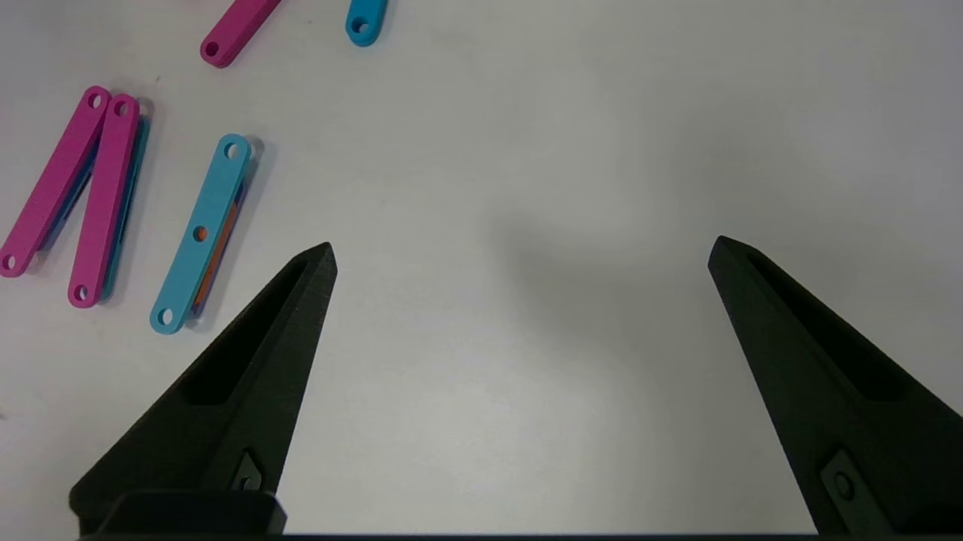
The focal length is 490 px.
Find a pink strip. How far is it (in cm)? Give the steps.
Pixel: (75, 147)
Edge pixels: (5, 276), (106, 89)
Size in the image = √((106 − 5)² + (276 − 89)²) = 213 px
True size ≈ 12.9 cm
Distance = focal length × true size ÷ size in the image = 490 × 12.9 ÷ 213 = 29.7 cm
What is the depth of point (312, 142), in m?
0.277
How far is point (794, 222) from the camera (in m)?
0.227
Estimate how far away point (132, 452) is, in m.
0.068
